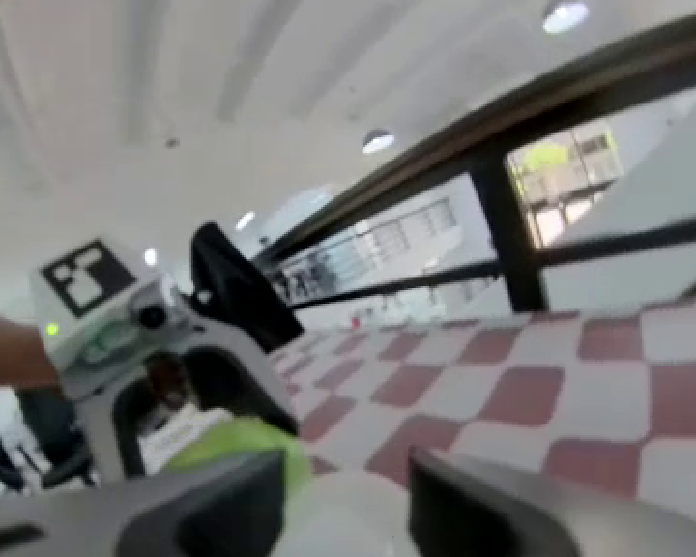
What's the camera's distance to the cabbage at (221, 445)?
approximately 5.5in

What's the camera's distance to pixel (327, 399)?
approximately 14.9in

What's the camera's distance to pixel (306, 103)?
approximately 183.2in

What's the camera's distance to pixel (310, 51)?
approximately 137.5in

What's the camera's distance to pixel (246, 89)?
approximately 150.2in

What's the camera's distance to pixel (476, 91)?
approximately 193.2in

